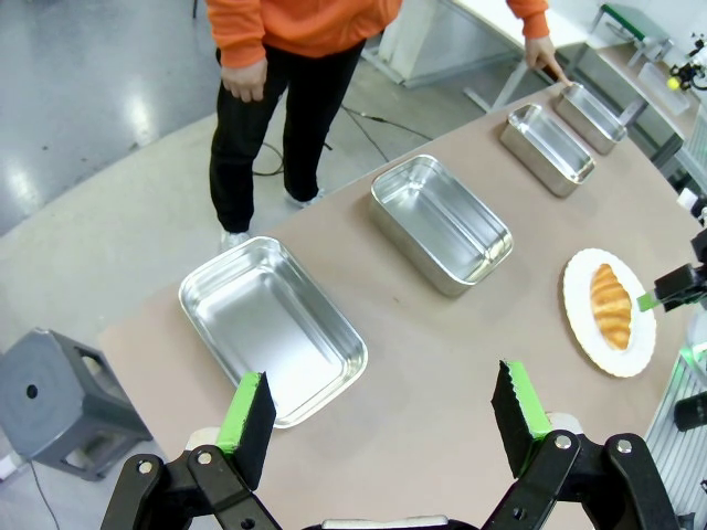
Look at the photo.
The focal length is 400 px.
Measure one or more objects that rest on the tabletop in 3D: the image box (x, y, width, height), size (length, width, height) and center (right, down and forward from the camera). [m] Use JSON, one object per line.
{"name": "rectangular metal tray", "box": [179, 237, 189, 190], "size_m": [0.188, 0.126, 0.047], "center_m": [-0.086, 0.070, 0.413]}
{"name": "rectangular metal tray", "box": [369, 155, 144, 141], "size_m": [0.188, 0.140, 0.053], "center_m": [0.111, -0.053, 0.524]}

